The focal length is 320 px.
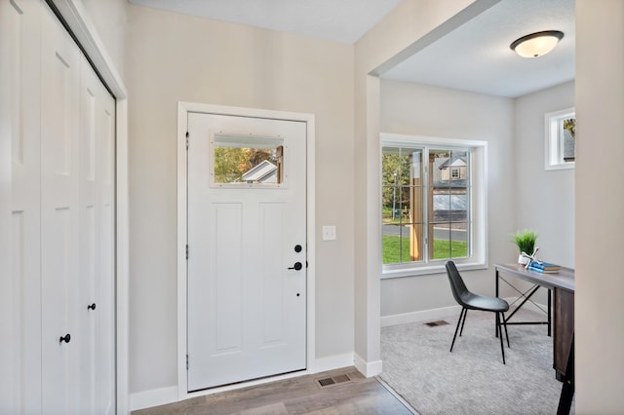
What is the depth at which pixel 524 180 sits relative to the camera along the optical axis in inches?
165

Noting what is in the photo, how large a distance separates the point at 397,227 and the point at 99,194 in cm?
307

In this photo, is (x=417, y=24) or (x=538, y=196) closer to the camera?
(x=417, y=24)

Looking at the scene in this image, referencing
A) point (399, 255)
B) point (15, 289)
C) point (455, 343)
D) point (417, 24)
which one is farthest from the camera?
point (399, 255)

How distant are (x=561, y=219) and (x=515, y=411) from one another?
2612 mm

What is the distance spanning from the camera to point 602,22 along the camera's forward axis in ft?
3.56

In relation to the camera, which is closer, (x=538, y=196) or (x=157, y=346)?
(x=157, y=346)

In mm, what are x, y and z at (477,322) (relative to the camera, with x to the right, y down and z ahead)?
(1902, 1330, 3672)

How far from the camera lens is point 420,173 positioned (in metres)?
3.91

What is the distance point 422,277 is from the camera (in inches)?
152

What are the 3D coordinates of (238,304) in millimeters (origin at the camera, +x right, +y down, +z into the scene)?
(-560, 738, 2426)

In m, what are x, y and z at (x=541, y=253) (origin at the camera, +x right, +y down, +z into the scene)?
(2.89, 0.58, 4.01)

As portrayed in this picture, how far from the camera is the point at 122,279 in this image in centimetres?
201

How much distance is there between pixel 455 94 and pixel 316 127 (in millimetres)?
2280

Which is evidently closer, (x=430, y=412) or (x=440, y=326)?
(x=430, y=412)

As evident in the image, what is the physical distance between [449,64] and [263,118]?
6.67 feet

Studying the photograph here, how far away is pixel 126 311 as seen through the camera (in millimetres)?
2041

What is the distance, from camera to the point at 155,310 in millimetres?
2217

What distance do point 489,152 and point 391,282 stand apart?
7.09ft

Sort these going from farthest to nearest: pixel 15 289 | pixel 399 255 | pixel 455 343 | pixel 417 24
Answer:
1. pixel 399 255
2. pixel 455 343
3. pixel 417 24
4. pixel 15 289

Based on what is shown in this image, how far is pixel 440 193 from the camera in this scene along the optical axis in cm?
403

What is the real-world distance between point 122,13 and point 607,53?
241 centimetres

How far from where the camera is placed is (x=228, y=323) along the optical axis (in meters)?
2.40
